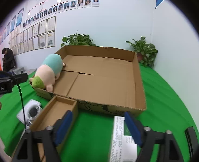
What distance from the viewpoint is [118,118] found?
214 mm

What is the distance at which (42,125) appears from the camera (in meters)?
0.158

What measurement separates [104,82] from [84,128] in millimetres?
212

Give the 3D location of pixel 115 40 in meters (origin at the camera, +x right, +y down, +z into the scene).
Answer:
(0.255, -0.632, 1.175)

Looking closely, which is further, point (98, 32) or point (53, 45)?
point (53, 45)

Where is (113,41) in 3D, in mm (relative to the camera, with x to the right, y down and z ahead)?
(223, -621, 1188)

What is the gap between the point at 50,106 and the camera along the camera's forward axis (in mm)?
212

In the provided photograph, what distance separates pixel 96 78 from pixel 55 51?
4.808 feet

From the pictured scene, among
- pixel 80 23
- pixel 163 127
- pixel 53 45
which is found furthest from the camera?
pixel 53 45

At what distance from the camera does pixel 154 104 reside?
31.9 cm

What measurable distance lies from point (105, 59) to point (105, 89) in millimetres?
237

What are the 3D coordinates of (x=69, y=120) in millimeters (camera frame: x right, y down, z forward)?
(-37, 48, 88)

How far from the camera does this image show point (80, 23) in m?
1.102

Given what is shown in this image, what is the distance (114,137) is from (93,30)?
1367 mm

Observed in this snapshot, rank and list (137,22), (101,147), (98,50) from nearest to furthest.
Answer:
(101,147)
(98,50)
(137,22)

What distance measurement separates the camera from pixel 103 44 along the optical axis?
1.245 metres

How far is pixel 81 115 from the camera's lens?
25.6 cm

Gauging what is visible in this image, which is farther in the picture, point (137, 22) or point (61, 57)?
point (137, 22)

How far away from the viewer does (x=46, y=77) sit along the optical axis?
0.284 meters

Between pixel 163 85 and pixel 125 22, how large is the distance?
1053 millimetres

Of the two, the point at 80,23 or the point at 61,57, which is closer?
the point at 61,57

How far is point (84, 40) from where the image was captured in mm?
1085

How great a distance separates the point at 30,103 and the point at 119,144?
332 mm
